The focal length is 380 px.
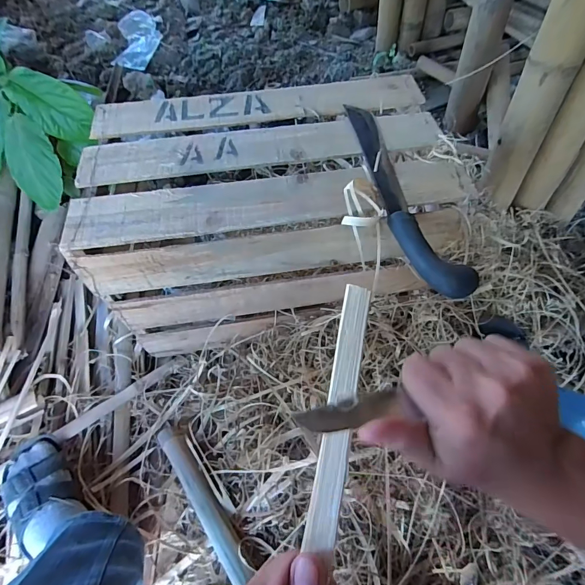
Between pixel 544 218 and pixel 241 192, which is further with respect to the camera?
pixel 544 218

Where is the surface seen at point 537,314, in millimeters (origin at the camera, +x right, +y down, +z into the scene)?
(439, 40, 675)

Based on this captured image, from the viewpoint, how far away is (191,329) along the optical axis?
74.4 cm

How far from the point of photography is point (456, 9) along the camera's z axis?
1.336 metres

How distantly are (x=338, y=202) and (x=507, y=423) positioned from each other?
37.8cm

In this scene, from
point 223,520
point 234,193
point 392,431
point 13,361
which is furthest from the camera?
point 13,361

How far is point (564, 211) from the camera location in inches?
35.26

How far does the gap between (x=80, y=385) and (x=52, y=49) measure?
1395mm

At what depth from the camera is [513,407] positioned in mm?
206

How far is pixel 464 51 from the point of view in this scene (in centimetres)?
104.1

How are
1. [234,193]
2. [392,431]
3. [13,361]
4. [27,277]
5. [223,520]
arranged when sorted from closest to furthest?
[392,431], [234,193], [223,520], [13,361], [27,277]

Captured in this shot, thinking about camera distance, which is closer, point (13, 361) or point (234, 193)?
point (234, 193)

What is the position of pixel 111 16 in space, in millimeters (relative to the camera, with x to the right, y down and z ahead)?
(-766, -1170, 1595)

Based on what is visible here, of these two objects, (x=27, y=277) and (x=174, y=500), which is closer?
(x=174, y=500)

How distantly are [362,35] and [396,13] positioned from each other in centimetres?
22.0

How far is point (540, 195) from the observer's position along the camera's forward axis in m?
0.859

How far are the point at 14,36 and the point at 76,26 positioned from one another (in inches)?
9.99

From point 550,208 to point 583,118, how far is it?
227 mm

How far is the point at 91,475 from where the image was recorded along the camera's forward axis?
700 mm

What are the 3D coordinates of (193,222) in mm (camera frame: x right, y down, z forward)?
(-139, -98, 533)

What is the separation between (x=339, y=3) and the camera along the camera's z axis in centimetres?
156.5

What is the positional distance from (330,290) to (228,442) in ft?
1.094

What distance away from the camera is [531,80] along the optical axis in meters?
0.662
